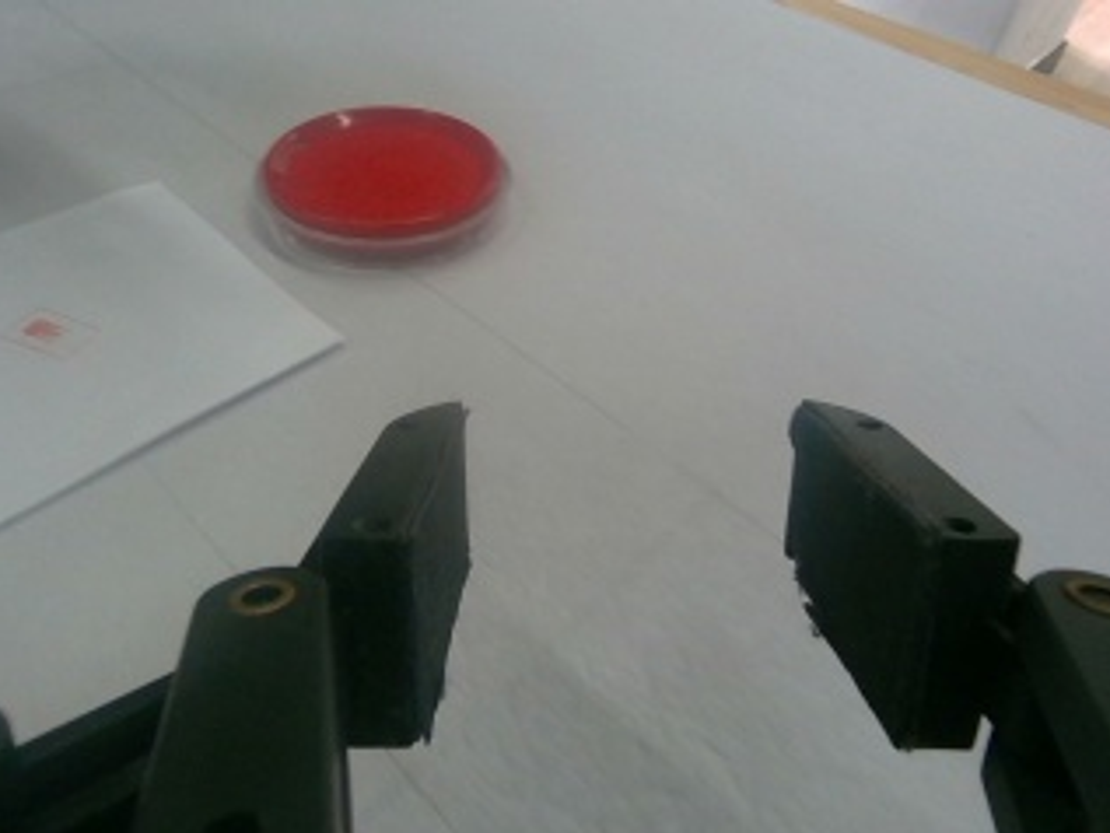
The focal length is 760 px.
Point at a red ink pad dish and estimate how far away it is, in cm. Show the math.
Pixel: (379, 176)
Edge pixels: (264, 183), (502, 183)
Apparent size = 502 - 264 = 238 px
True size ≈ 7.2 cm
Depth = focal length * true size / apparent size = 760 * 7.2 / 238 = 23.0 cm
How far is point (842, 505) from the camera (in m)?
0.087
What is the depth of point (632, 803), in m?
0.133
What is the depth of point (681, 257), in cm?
24.5
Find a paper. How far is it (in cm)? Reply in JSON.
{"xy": [82, 330], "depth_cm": 20.1}
